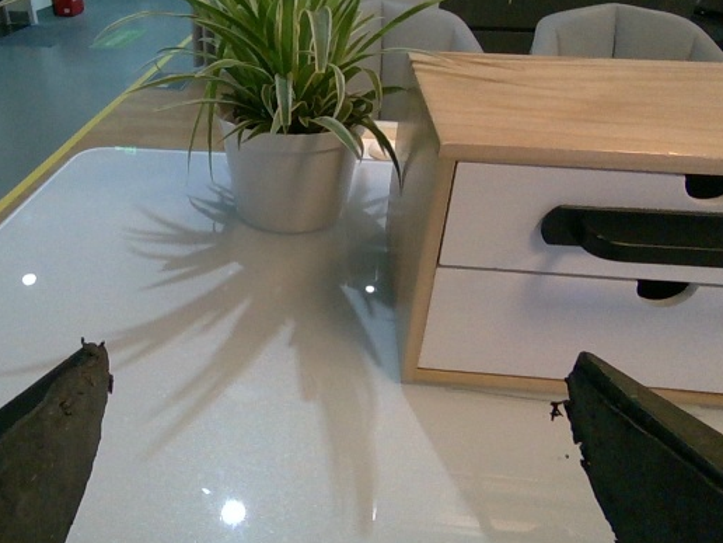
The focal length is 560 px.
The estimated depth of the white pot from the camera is 60.4 cm.
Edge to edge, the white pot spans 13.9 cm.
